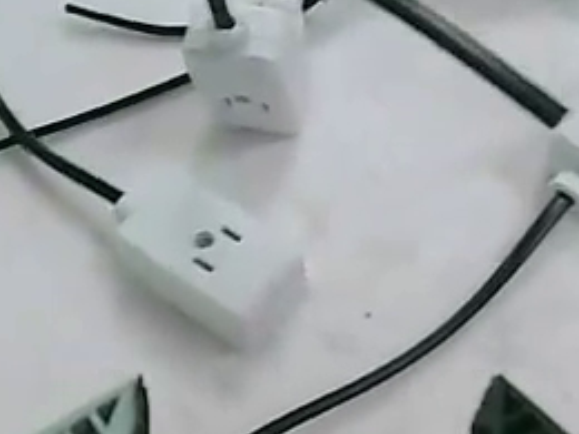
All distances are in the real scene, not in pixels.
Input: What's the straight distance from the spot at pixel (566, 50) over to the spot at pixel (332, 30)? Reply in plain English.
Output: The distance is about 75 mm.
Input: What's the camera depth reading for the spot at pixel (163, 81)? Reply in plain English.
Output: Roughly 339 mm.
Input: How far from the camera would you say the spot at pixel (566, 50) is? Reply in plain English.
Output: Looks like 324 mm.
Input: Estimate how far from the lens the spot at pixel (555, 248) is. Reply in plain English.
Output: It's 285 mm away.
